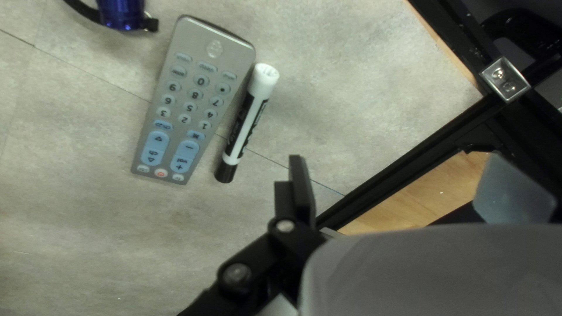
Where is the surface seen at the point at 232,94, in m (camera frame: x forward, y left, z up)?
(0.211, 0.031, 0.044)

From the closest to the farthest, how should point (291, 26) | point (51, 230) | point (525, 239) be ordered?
point (525, 239), point (291, 26), point (51, 230)

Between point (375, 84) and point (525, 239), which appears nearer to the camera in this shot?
point (525, 239)

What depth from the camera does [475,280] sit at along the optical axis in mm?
68

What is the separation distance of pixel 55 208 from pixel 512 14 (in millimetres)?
430

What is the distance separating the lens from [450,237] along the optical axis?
3.13 inches

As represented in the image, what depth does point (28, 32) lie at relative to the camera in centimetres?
19.7

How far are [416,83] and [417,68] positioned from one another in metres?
0.014

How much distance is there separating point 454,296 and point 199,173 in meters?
0.265

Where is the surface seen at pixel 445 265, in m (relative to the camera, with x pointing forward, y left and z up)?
(0.072, -0.038, -0.024)

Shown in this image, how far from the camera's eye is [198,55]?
0.618 feet

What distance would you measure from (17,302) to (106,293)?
0.417 ft

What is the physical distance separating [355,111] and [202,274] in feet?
1.101

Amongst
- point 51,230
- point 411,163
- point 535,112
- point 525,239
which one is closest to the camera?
point 525,239

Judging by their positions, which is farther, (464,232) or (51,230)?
(51,230)

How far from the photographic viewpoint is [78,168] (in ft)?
0.938

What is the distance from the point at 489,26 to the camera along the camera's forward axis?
0.718ft

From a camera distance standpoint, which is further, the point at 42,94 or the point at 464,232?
the point at 42,94

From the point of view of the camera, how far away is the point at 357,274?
7.2 centimetres

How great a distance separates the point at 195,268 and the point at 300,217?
383 mm

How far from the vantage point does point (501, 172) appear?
0.137 m

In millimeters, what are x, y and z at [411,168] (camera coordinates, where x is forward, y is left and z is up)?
(305, -128, -8)

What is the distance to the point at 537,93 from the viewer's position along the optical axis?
0.787 feet
